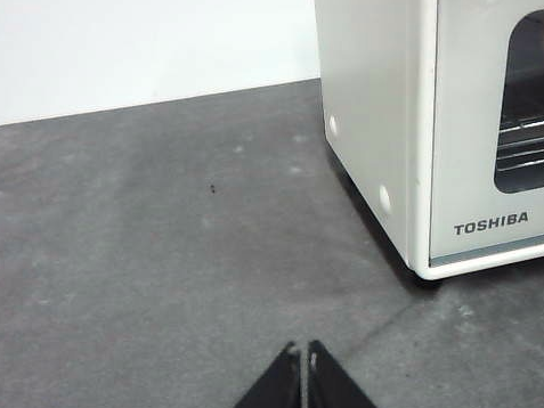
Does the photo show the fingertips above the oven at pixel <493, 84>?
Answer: Nope.
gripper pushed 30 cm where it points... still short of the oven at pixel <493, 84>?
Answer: Nope.
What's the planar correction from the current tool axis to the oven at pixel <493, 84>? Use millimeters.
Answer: Right 83 mm and up 53 mm.
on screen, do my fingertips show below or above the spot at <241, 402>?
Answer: Above.
